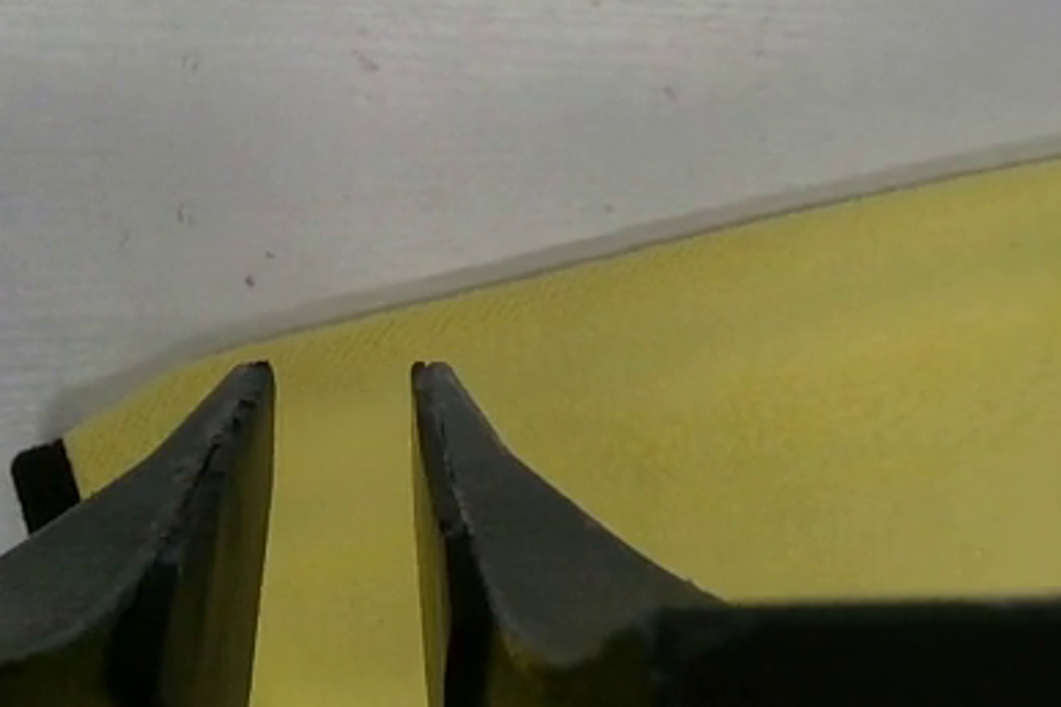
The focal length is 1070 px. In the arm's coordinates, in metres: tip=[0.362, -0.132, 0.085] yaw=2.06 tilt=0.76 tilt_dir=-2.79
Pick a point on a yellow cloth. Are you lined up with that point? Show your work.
Yellow cloth: pixel (985, 382)
Where the gripper would land if it went straight down: (313, 289)
Error right in the image: about 0.153 m
Error up in the image: about -0.025 m
Image right, in the arm's axes = (cos(yaw), sin(yaw)) = (cos(2.06), sin(2.06)) = (-0.470, 0.883)
Image up, in the arm's axes = (-sin(yaw), cos(yaw)) = (-0.883, -0.470)
Move = error right * image right + error up * image up = 0.153 * (-0.470, 0.883) + (-0.025) * (-0.883, -0.470) = (-0.050, 0.147) m
New position = tip + move = (0.362, -0.132) + (-0.050, 0.147) = (0.312, 0.015) m
Distance to move = sqrt((-0.050)^2 + 0.147^2) = 0.155 m
Lined up (within 0.02 m)? 0.155 >= 0.02, so no
